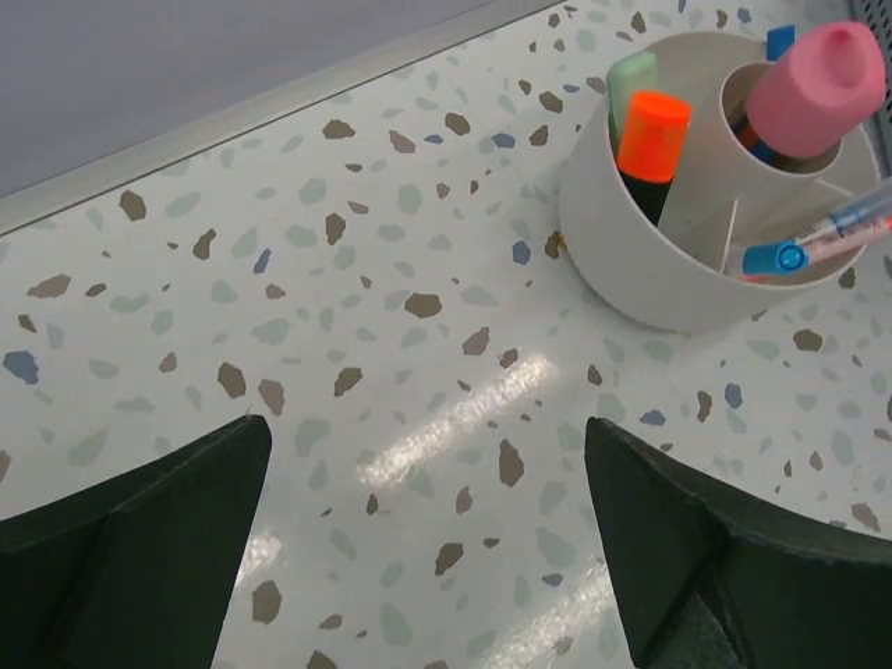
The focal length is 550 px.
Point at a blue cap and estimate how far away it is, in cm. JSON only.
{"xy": [782, 258], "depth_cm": 23.9}
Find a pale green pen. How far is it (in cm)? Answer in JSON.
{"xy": [633, 75], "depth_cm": 25.3}
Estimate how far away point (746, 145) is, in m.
0.243
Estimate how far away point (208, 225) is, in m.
0.311
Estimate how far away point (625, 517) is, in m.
0.113
